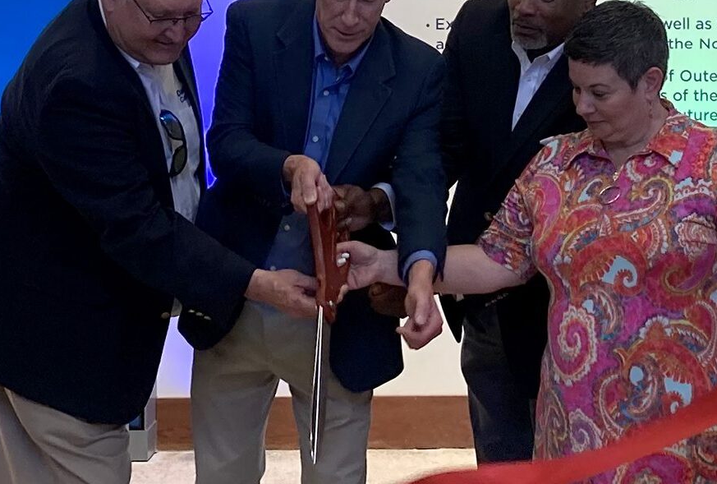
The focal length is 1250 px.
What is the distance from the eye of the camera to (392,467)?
452cm

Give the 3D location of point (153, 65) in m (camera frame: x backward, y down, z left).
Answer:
(-2.40, -0.34, 0.39)

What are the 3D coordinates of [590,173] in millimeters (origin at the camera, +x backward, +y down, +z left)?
(-2310, -127, -433)

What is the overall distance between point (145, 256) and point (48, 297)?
0.24 metres

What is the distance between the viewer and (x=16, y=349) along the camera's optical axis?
247cm

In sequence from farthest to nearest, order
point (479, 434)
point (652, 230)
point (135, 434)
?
point (135, 434) → point (479, 434) → point (652, 230)

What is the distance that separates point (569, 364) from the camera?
7.52 feet

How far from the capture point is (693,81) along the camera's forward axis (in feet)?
14.4

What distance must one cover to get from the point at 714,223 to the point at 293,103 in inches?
33.7

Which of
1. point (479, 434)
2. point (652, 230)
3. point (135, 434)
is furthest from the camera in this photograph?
point (135, 434)

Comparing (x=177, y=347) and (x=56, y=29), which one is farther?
(x=177, y=347)

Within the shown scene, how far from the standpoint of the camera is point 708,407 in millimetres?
2158

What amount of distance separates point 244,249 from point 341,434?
45 centimetres

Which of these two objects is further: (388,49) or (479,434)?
(479,434)

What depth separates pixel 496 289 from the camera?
2523mm

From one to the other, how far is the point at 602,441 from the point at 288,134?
0.86m

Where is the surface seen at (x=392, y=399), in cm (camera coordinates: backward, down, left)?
(-466, 59, -13)

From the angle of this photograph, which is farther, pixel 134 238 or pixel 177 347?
pixel 177 347

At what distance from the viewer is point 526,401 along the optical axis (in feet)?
9.53

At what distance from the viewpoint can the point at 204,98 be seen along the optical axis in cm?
445

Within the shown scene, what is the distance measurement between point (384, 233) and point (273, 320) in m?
0.30

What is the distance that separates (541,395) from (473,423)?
24.6 inches

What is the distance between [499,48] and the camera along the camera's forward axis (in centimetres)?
275
